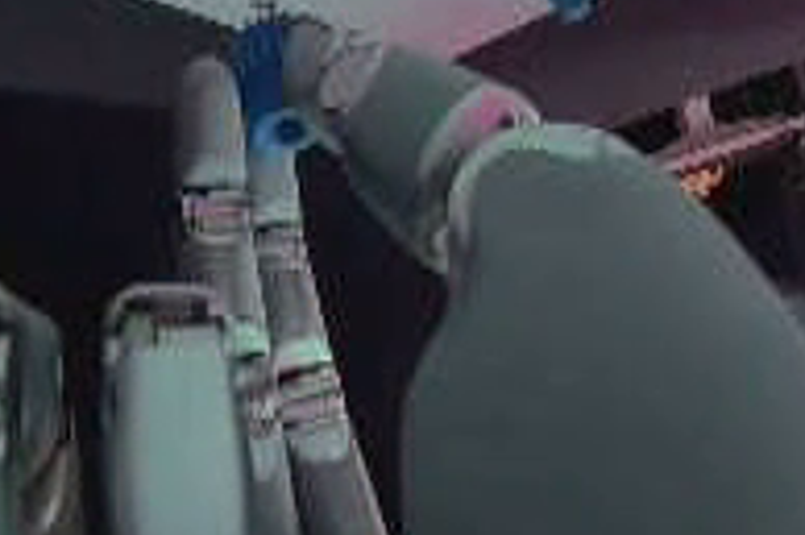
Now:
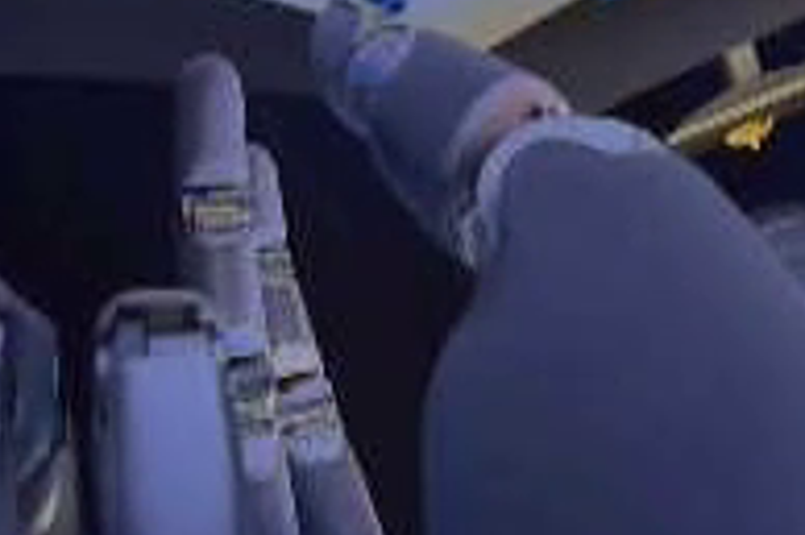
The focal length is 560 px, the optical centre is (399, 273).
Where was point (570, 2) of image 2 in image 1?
[518, 25]
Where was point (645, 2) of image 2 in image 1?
[606, 31]
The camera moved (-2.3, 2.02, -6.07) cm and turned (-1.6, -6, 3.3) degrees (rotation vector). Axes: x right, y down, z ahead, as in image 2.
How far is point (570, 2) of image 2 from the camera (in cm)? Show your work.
Match in image 1: (518, 25)
Lens distortion: too large to triangulate
Depth ≈ 33.5 cm
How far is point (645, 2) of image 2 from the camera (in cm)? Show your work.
Match in image 1: (606, 31)
Lens distortion: too large to triangulate
Depth ≈ 37.0 cm
